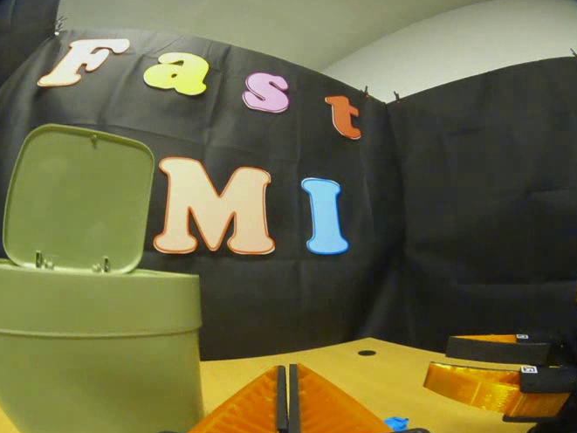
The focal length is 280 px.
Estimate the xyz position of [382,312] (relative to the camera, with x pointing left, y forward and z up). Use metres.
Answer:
(-0.353, 0.937, -0.399)

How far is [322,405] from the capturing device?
8.9 centimetres

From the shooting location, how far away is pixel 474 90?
911 mm

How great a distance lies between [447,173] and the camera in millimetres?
972

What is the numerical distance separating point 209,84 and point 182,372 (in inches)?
35.46

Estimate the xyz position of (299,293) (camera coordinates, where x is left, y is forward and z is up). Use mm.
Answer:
(-34, 795, -258)

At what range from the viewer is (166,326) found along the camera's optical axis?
0.15 meters

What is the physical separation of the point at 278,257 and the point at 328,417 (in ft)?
2.33

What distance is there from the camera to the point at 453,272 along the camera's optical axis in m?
0.83

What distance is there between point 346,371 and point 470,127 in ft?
3.62

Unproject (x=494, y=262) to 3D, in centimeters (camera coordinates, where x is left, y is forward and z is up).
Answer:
(-69.1, 74.0, -15.3)

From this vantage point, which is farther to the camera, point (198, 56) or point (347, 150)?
point (347, 150)

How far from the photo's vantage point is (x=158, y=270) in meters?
0.62

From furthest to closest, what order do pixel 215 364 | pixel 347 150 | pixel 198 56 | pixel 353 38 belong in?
pixel 353 38, pixel 347 150, pixel 198 56, pixel 215 364

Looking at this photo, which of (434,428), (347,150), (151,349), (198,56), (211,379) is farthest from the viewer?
(347,150)

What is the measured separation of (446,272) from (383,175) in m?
0.49

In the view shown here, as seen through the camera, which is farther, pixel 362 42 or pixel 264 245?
pixel 362 42

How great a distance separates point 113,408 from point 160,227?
0.57m

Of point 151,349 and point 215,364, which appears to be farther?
point 215,364

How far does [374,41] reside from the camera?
158.8cm

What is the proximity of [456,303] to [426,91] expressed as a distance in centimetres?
107.3

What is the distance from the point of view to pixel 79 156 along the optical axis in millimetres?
260

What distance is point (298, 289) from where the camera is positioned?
79.6 cm
